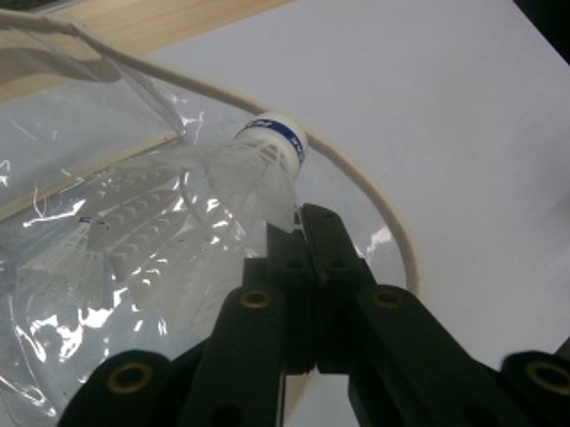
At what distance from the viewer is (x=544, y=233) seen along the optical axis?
472 millimetres

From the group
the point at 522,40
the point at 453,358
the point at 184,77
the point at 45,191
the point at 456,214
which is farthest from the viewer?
the point at 522,40

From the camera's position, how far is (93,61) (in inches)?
8.54

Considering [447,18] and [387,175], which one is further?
[447,18]

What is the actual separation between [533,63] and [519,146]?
14.8cm

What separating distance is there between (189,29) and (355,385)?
444mm

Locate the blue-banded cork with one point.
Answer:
(273, 145)

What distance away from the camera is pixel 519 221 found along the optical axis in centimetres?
46.8

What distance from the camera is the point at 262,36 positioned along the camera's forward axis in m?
0.443

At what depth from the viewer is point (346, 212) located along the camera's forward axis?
407 mm

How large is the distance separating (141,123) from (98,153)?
50 mm

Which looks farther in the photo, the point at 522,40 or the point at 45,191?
the point at 522,40

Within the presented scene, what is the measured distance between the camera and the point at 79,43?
20.2 cm

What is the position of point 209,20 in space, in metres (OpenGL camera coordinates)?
(-0.089, 0.225, -0.443)

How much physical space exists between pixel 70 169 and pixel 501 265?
45.7cm

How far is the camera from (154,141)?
366 millimetres

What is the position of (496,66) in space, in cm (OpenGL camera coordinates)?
(28.4, 19.9, -53.6)

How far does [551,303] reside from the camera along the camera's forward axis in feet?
1.462
